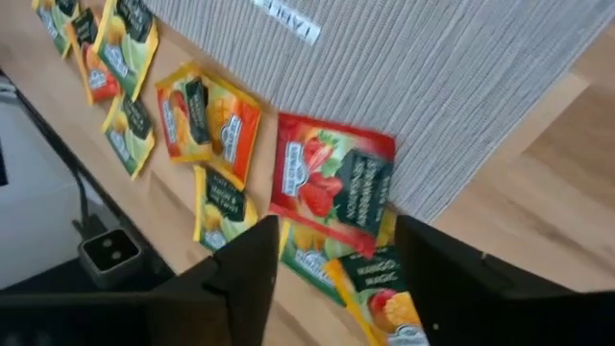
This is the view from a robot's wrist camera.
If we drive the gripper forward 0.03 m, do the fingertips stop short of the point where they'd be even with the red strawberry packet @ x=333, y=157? Yes.
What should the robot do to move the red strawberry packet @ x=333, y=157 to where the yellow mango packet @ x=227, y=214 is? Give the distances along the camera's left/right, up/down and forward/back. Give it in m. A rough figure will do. Left 0.08 m; down 0.04 m; forward 0.07 m.
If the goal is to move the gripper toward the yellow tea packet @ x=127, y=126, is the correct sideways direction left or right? Left.
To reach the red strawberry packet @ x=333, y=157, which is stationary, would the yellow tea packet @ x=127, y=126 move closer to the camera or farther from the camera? Closer.
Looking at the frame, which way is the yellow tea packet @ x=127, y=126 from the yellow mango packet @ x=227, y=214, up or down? Up.
